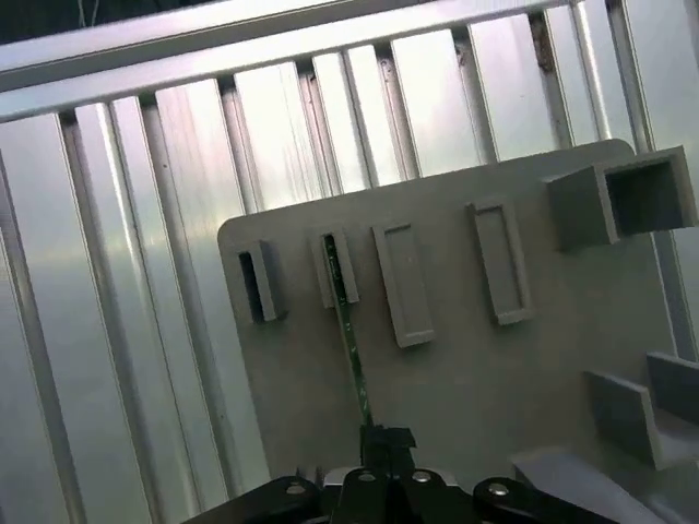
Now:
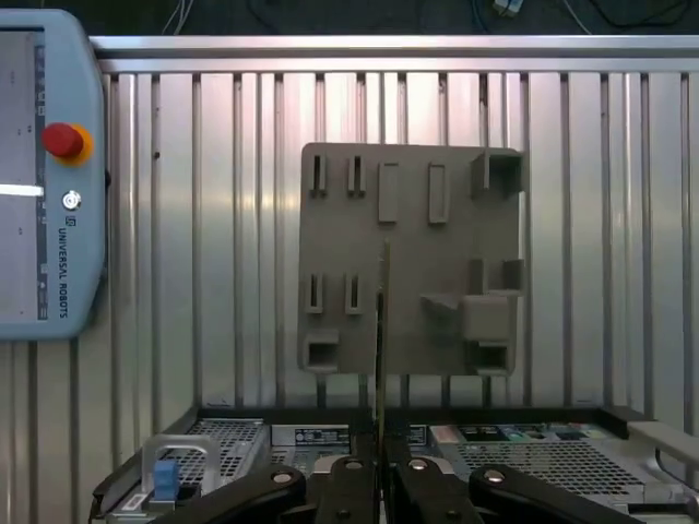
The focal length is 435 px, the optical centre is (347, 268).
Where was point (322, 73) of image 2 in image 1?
[230, 75]
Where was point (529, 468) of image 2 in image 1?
out of view
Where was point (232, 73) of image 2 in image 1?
[56, 112]
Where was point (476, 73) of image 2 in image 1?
[522, 14]
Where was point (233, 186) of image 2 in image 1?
[108, 327]
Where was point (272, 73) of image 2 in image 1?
[133, 96]
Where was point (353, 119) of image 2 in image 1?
[306, 150]
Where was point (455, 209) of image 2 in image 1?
[540, 282]
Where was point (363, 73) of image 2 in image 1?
[307, 59]
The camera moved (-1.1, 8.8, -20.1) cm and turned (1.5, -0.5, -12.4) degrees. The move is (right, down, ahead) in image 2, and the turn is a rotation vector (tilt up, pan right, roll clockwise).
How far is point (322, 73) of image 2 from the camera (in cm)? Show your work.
In image 1: (230, 75)
Lens distortion: small
Without the rotation = (230, 75) rotated by (-1.5, 0.5, 12.4) degrees = (278, 69)
Shift in x = 278 - 322 = -44 px
Pixels from centre = 278 - 347 = -69 px
Depth = (focal length × move right - pixels from centre × move ahead) / shift = (435 × (-1.1) - (-69) × (-20.1)) / (-44) = (-478.5 - 1386.9) / (-44) = -1865.4 / (-44) = 42.4 cm
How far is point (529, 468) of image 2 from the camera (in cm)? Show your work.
In image 1: out of view, so can't triangulate
Depth by eye ≈ 31.0 cm
